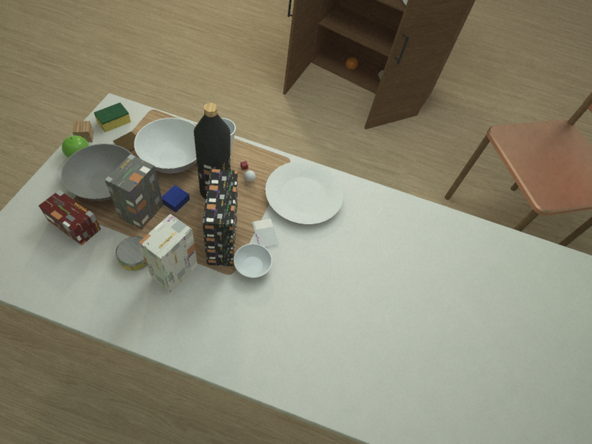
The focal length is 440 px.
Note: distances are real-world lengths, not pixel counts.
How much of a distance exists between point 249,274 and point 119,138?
23.69 inches

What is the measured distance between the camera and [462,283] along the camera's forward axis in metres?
1.185

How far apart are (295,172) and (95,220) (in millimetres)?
567

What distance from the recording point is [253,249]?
3.752ft

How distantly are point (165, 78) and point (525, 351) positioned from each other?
2.130 meters

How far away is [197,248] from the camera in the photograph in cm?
114.6

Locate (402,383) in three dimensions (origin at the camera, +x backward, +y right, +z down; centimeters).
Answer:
(-101.8, 25.0, 37.7)

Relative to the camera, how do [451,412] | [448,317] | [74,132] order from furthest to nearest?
1. [74,132]
2. [448,317]
3. [451,412]

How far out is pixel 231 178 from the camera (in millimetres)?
1036

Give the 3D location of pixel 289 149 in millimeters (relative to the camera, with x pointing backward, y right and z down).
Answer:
(-2205, -32, -369)

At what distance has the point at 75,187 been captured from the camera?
1179mm

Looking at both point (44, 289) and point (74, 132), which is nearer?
point (44, 289)

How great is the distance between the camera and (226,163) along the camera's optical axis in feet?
3.679

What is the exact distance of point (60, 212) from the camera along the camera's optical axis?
1.074m

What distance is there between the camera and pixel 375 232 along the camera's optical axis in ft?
4.081

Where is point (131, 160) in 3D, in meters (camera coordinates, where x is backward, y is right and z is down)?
(-1.067, -0.403, -0.149)

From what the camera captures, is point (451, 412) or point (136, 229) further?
point (136, 229)

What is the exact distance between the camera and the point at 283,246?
1.184 meters

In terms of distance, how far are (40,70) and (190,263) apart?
1.871 metres

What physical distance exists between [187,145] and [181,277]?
44.4 cm

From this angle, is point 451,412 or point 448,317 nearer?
point 451,412

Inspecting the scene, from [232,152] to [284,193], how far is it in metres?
0.217

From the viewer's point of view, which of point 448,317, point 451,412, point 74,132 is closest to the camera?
point 451,412
